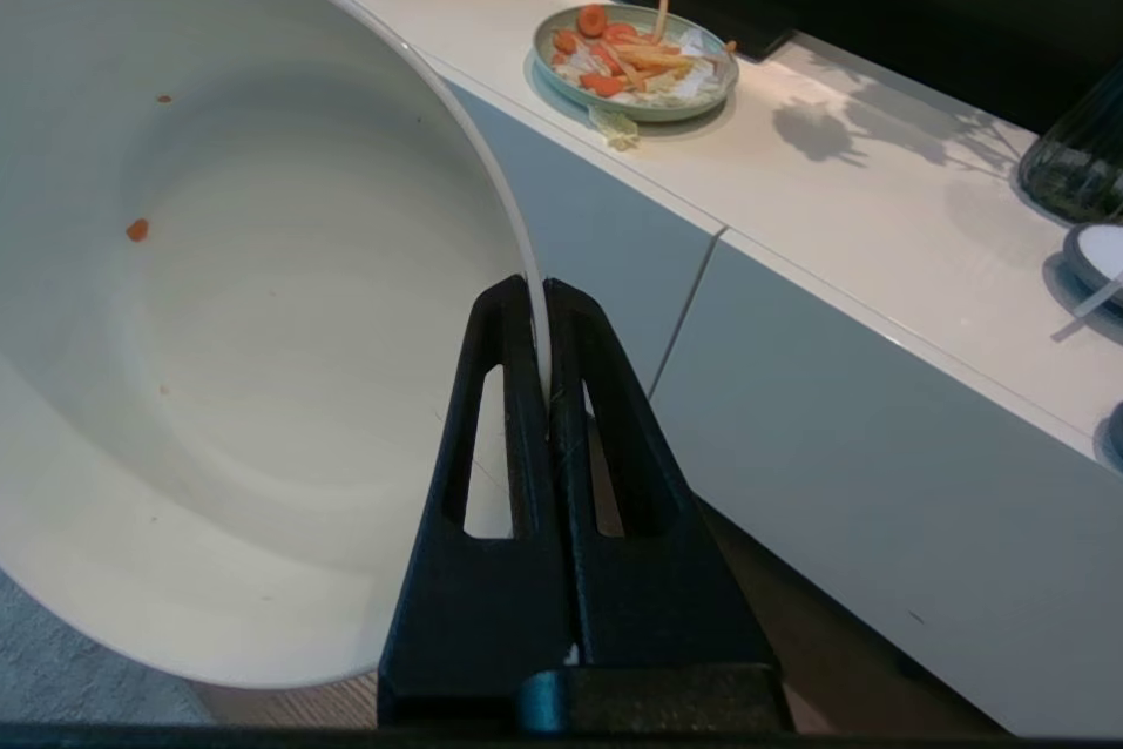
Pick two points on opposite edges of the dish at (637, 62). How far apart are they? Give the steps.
Physical span ≈ 19.6 cm
Edge pixels: (535, 33), (731, 89)
Apparent span = sqrt((731 - 535)^2 + (89 - 33)^2) = 204 px
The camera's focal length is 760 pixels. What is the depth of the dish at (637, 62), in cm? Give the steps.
Depth = focal length * physical span / apparent span = 760 * 19.6 / 204 = 73.0 cm
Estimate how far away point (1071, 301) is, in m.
0.573
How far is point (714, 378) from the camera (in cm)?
67.1
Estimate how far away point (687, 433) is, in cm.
73.7
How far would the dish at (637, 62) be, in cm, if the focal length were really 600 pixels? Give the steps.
Depth = focal length * physical span / apparent span = 600 * 19.6 / 204 = 57.6 cm
